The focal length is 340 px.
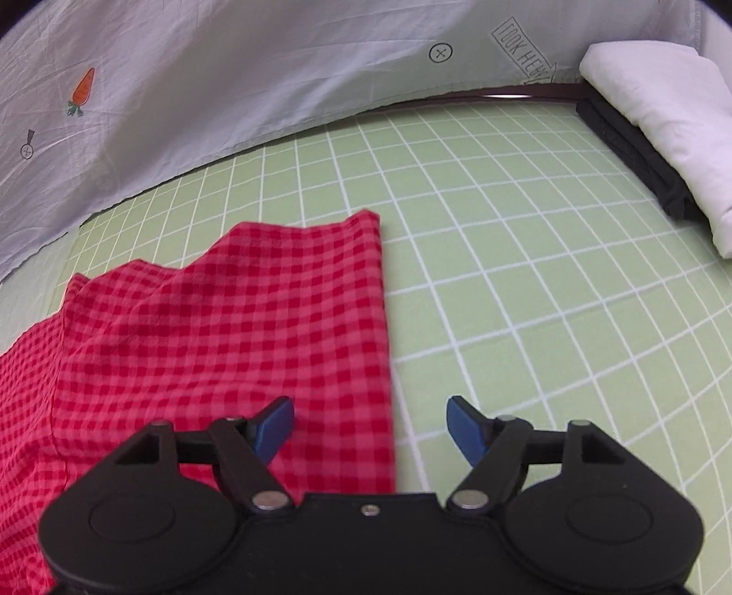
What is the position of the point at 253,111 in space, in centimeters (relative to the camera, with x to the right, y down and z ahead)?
(-14.0, -23.9, 32.5)

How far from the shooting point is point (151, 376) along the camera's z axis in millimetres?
188

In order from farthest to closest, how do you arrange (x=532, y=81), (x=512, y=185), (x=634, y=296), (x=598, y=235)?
1. (x=532, y=81)
2. (x=512, y=185)
3. (x=598, y=235)
4. (x=634, y=296)

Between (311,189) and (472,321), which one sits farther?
(311,189)

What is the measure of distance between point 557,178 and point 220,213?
1.069 ft

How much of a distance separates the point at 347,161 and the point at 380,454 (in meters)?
0.27

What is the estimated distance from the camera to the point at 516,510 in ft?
0.16

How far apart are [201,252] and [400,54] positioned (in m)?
0.28

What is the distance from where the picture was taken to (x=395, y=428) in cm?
17.1

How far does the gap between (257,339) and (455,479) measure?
0.460 feet

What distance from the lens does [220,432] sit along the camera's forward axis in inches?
3.28

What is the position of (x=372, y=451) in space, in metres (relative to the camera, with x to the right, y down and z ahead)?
(-0.001, 0.065, 0.154)

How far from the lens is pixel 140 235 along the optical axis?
297 mm

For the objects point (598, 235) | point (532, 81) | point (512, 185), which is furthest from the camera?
point (532, 81)

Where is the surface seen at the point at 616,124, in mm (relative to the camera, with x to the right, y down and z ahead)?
(294, -232, 281)

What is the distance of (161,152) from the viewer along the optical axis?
33.4 cm

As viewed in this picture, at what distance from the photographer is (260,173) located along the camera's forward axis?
32.2 centimetres

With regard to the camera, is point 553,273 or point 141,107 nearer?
point 553,273

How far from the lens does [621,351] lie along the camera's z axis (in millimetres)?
175

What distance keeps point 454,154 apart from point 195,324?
0.915 ft

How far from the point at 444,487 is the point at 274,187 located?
289 mm

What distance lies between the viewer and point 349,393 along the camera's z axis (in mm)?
174

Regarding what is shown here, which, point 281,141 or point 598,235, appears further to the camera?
point 281,141
